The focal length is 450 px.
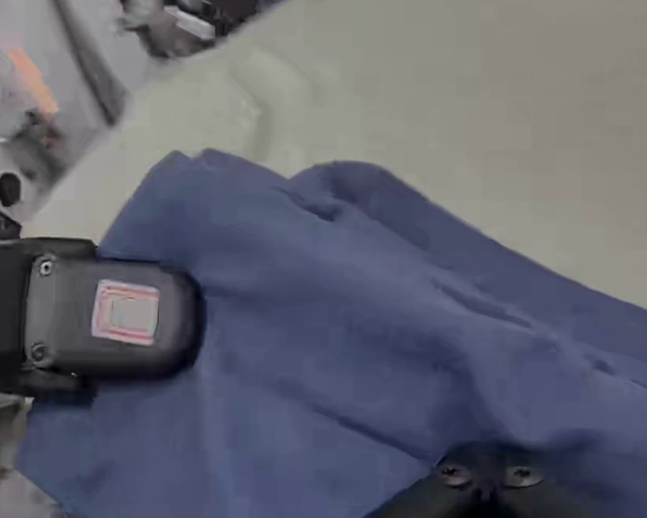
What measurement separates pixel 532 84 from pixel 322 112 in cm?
23.0

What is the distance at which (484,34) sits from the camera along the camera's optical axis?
17.21 inches

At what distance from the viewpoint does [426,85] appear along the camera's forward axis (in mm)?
402

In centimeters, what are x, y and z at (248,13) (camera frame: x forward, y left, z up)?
(158.2, 34.7, 91.8)

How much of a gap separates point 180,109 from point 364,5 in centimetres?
42.8

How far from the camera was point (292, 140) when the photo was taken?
45.8cm

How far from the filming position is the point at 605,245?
185 millimetres

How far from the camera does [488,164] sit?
0.272 m

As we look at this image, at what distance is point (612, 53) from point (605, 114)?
0.105 m

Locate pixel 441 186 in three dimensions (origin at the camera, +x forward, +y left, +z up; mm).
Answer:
(281, -75, 47)

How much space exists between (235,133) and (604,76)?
44.1 cm

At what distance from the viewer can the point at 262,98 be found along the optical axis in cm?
62.7

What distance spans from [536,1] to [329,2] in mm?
721

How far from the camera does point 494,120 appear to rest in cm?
30.4

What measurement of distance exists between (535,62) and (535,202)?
0.633 ft

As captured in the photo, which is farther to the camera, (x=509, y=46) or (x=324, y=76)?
(x=324, y=76)

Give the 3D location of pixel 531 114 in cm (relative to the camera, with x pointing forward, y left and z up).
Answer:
(28.8, -14.5, 10.6)

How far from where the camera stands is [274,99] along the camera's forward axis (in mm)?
590

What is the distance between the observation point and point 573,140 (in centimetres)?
24.6
